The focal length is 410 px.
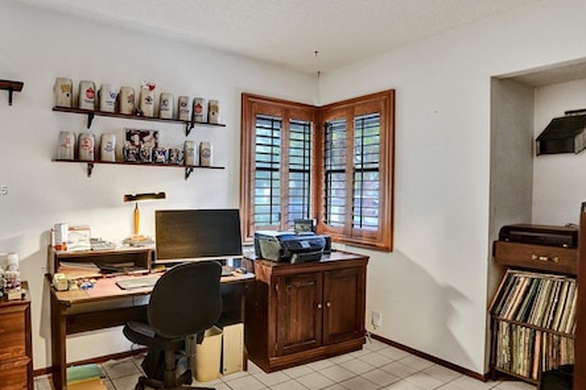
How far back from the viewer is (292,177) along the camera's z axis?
14.1ft

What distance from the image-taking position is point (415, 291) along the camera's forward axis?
3.61 meters

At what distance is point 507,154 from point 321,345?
83.2 inches

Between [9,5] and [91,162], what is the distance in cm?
121

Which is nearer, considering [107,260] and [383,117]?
[107,260]

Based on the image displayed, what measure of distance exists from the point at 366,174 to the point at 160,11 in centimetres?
231

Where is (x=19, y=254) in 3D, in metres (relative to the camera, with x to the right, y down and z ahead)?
(-1.97, 0.43, 2.79)

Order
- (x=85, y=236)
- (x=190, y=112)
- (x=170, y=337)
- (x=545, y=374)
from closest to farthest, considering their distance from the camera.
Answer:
1. (x=545, y=374)
2. (x=170, y=337)
3. (x=85, y=236)
4. (x=190, y=112)

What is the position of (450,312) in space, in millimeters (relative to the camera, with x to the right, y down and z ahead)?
(1239, 937, 3380)

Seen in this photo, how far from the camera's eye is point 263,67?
13.3 feet

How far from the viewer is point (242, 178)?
3.89m

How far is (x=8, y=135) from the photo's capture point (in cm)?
274

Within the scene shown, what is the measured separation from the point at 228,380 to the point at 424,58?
3026 millimetres

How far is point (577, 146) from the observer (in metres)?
3.27

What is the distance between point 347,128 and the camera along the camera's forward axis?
420cm

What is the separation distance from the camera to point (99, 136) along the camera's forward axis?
3.09 m

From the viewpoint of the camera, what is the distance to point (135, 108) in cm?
321

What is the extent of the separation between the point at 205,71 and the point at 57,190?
5.32 feet

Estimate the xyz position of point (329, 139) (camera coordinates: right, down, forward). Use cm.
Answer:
(37, -60, 442)

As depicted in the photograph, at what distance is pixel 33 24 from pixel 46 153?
0.93 meters

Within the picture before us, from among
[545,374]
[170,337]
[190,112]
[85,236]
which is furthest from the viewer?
[190,112]

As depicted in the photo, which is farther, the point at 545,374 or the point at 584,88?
the point at 584,88

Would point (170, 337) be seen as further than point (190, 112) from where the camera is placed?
No
